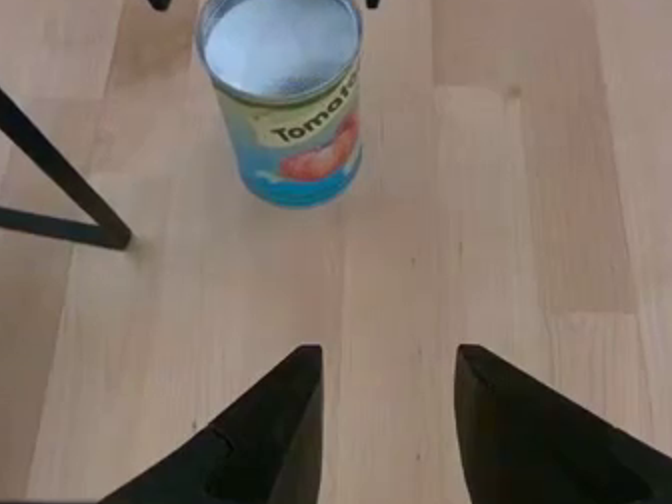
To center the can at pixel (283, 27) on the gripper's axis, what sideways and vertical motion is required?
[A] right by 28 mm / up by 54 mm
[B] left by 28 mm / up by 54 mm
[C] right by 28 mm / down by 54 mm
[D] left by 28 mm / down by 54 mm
B

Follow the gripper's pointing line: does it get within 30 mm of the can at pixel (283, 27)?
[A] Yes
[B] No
B

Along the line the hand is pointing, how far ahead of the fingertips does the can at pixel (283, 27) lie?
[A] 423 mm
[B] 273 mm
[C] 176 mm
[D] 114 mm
C

